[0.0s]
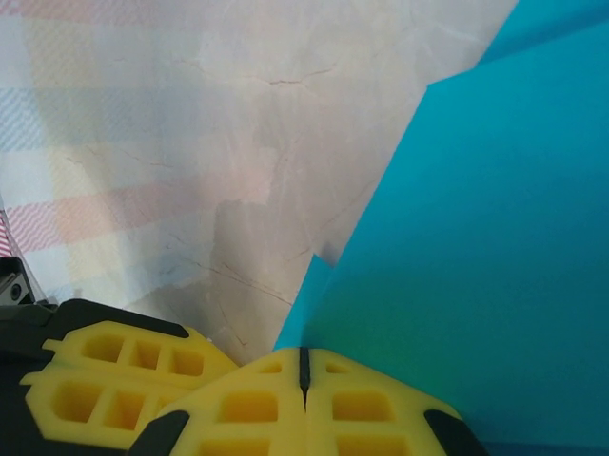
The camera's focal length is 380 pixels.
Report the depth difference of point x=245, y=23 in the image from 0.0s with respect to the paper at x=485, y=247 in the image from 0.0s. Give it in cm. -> by 2.7 cm
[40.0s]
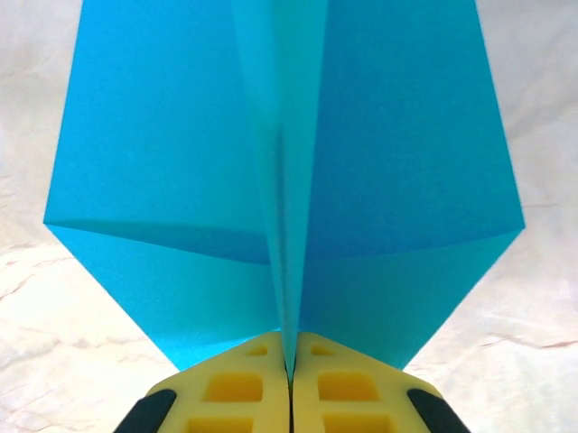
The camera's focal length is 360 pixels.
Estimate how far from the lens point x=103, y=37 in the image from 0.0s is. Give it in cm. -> Estimated at 13.6 cm.
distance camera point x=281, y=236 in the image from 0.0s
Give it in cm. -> About 9.2 cm from the camera.
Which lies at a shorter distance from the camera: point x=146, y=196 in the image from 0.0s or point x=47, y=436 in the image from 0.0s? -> The nearer one is point x=47, y=436 in the image from 0.0s.
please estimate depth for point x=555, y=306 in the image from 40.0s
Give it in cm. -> Around 11.4 cm.
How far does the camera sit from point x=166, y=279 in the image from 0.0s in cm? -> Estimated at 15.2 cm.
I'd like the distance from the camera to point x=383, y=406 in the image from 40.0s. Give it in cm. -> That's 5.8 cm.
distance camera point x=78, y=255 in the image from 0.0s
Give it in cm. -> 25.5 cm or so.
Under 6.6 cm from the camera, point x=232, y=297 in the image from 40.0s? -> no
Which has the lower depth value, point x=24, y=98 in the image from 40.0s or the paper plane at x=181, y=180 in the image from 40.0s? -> Should be the paper plane at x=181, y=180 in the image from 40.0s.
